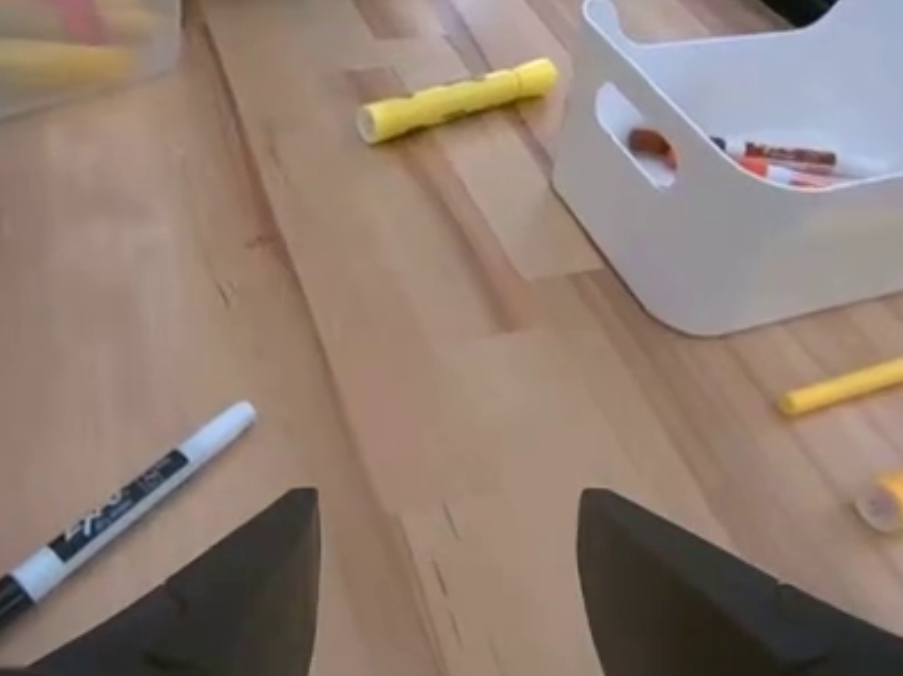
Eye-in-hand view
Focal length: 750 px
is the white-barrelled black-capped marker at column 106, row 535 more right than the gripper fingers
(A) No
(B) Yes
(A) No
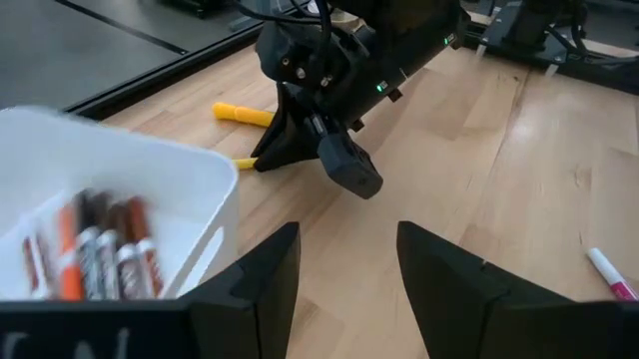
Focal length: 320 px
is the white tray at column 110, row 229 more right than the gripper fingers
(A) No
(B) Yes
(A) No
